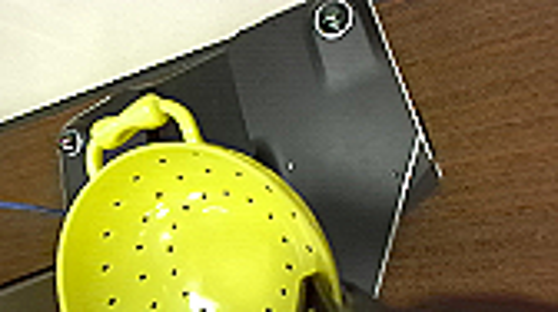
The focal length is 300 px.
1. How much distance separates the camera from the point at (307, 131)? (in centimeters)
~42.7 cm
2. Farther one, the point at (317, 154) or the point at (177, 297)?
The point at (317, 154)
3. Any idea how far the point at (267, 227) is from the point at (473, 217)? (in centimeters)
~52.5 cm
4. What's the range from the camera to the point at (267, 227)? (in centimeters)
~15.1 cm
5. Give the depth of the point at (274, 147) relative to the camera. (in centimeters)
~44.4 cm
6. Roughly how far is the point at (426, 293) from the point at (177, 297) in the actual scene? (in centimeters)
~54.6 cm
